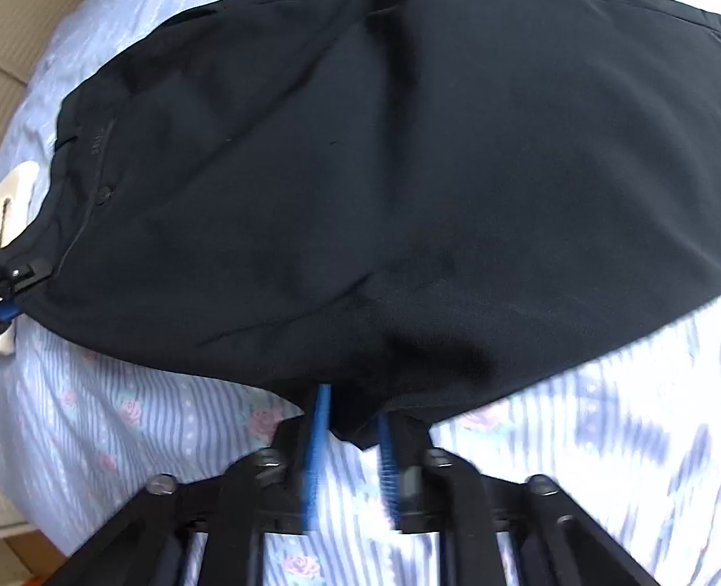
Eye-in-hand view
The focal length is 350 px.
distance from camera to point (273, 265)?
15.9 cm
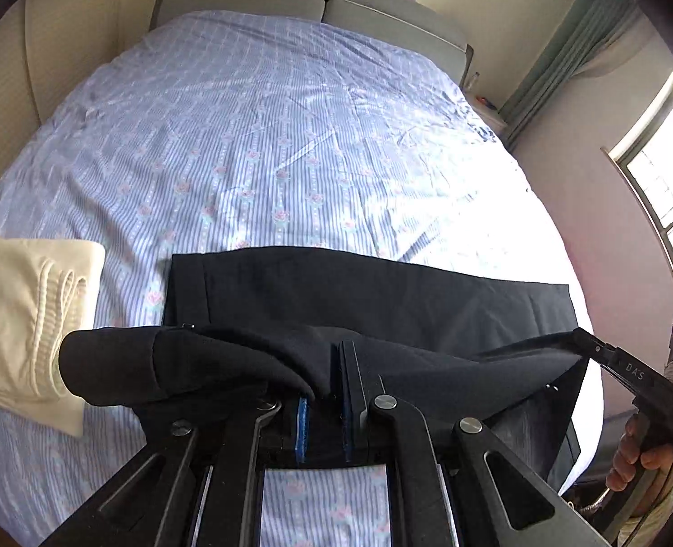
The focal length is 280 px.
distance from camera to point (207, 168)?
37.7 cm
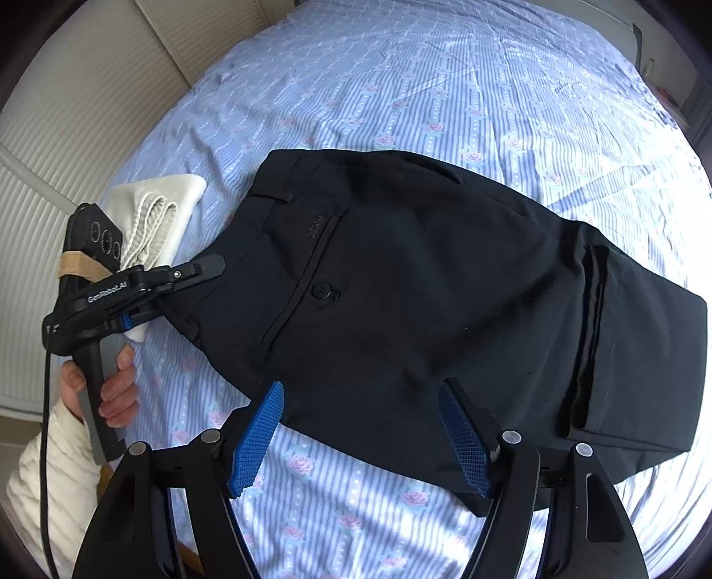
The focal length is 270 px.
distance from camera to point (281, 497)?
21.5 cm
